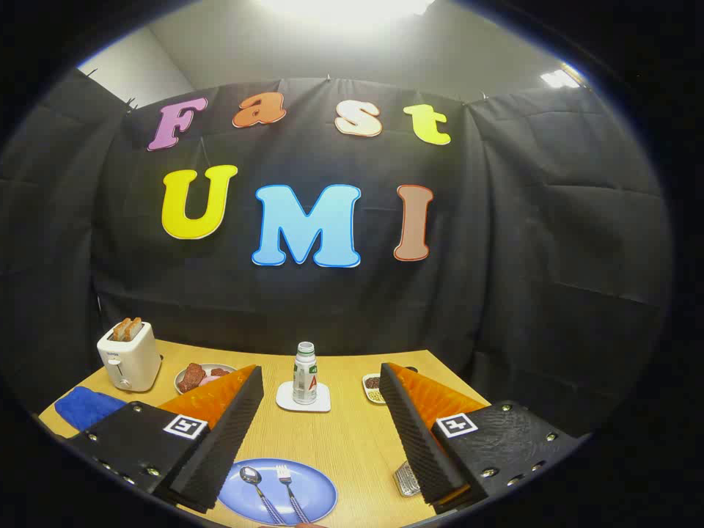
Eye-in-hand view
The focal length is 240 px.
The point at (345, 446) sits 34.6 centimetres from the camera.
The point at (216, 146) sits 65.2 centimetres from the camera.
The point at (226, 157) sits 66.4 centimetres from the camera.
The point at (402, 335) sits 83.3 centimetres from the camera.
